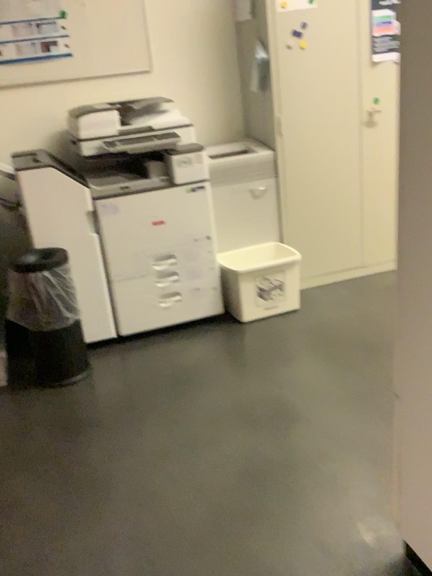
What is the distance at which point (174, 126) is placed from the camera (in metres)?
3.36

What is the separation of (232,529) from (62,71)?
2.60 metres

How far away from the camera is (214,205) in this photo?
3.36m

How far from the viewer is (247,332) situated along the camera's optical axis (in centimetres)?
336

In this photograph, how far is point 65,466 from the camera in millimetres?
2406

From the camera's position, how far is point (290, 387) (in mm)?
2789

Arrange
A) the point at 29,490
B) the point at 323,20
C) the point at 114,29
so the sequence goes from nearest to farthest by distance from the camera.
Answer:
1. the point at 29,490
2. the point at 323,20
3. the point at 114,29

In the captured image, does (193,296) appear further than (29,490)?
Yes

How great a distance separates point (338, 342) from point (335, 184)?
990 mm

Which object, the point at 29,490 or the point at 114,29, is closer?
the point at 29,490

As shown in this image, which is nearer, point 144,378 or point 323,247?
point 144,378

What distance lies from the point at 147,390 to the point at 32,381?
613mm

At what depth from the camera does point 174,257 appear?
3.31 metres

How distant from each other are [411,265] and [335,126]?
223 centimetres

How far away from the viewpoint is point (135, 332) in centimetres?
337

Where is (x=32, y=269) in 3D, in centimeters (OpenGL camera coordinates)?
(-81, 8, -288)

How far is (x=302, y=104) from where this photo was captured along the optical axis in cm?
344

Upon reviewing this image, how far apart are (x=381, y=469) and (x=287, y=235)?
174cm

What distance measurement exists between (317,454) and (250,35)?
2.39 meters

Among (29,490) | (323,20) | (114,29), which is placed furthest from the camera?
(114,29)

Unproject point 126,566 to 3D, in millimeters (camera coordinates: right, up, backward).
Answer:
(-265, -824, -1892)

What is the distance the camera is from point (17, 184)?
3.07m

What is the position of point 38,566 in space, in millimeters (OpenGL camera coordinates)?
(-536, -840, -1935)
